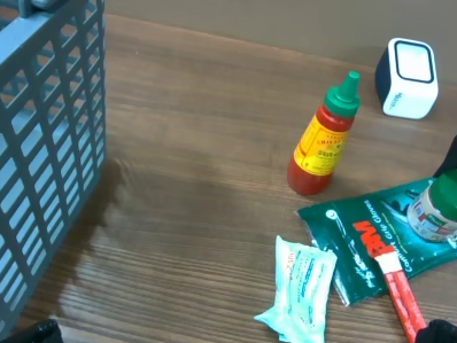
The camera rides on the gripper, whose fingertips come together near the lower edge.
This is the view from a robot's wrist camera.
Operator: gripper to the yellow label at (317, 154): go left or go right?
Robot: right
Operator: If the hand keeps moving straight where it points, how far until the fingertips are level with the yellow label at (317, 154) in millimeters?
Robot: about 380 millimetres
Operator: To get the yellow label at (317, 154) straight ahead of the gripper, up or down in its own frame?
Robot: down
